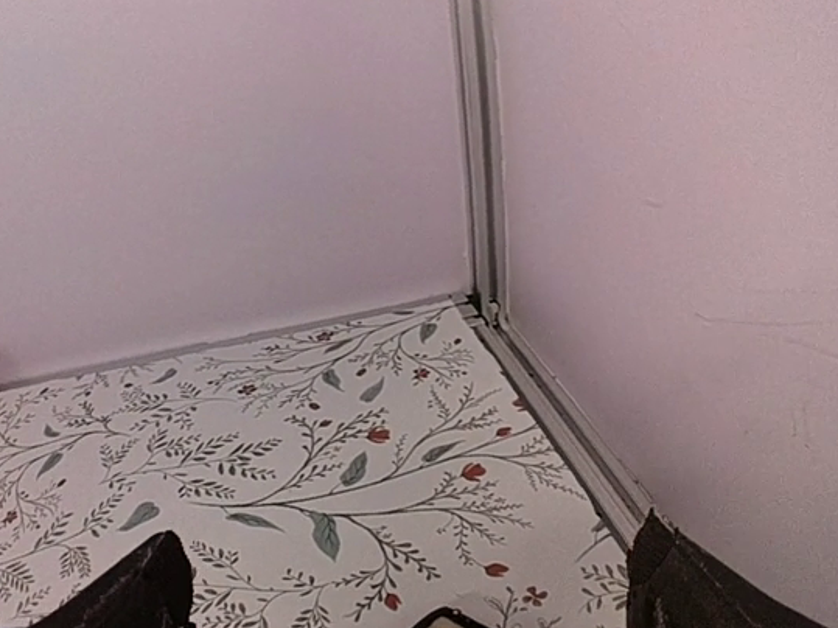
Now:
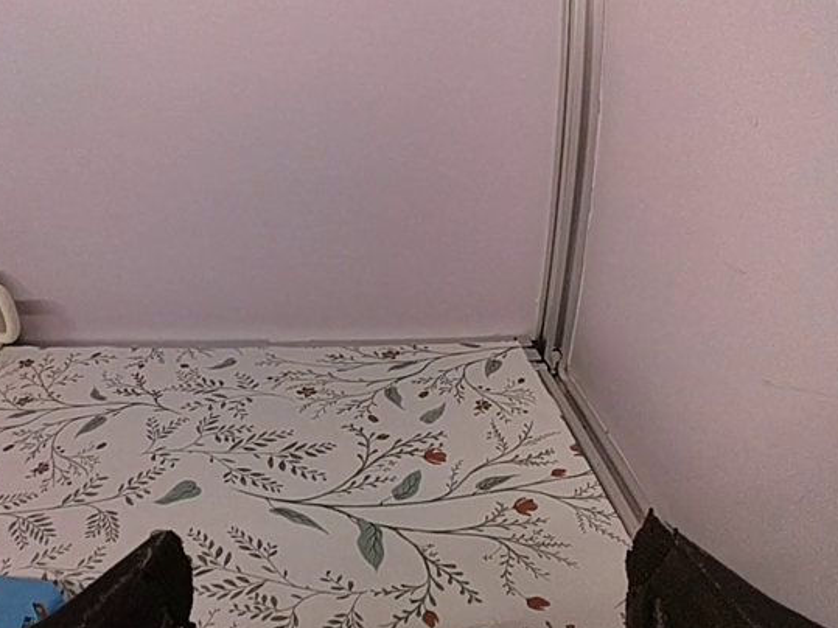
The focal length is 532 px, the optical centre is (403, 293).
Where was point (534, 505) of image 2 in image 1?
[482, 470]
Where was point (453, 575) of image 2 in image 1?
[409, 554]
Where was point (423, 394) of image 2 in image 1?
[361, 371]
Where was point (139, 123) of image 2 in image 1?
[39, 154]
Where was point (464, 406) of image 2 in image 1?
[402, 377]
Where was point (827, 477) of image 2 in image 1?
[770, 408]
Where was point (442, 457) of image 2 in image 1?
[385, 435]
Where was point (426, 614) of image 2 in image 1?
[388, 598]
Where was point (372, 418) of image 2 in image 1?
[313, 406]
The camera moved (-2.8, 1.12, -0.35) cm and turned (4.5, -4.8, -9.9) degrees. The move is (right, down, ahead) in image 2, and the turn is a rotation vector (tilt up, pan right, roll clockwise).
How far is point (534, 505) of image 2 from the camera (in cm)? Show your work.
Match in image 1: (482, 470)
Lens distortion: too large to triangulate
Depth ≈ 30.8 cm
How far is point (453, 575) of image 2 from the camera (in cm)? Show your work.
Match in image 1: (409, 554)
Lens distortion: too large to triangulate
Depth ≈ 25.8 cm
